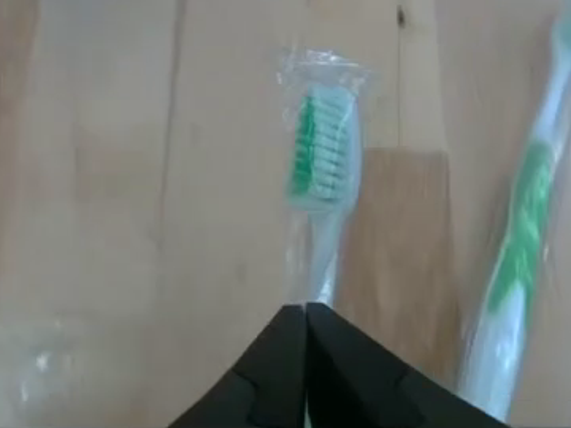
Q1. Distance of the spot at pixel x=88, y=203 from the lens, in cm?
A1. approximately 14.7 centimetres

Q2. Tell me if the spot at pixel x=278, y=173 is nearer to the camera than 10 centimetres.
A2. no

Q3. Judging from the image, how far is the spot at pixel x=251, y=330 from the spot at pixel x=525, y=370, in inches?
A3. approximately 3.2 inches

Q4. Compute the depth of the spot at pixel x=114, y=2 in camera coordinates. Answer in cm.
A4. approximately 16.8 centimetres

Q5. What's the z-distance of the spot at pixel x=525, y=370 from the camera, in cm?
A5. approximately 15.3 centimetres

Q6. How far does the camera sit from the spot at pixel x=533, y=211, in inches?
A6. approximately 6.5 inches

